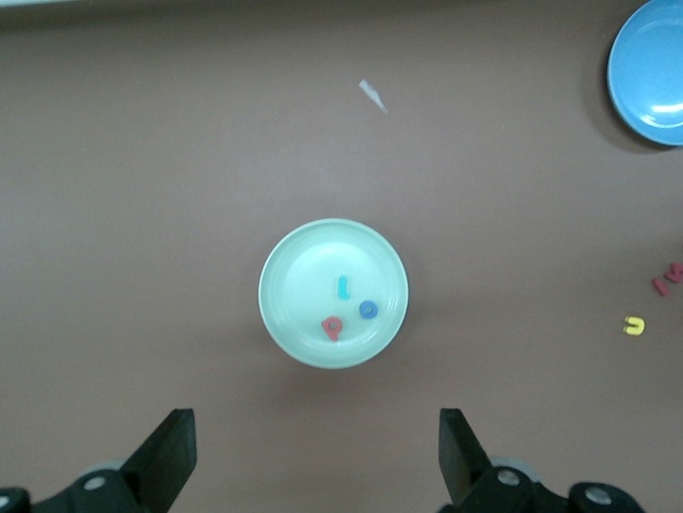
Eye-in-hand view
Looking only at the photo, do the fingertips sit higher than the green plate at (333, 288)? No.
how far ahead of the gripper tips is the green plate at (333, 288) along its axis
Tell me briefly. Around 40.5 cm to go.
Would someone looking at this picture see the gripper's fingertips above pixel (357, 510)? Yes.
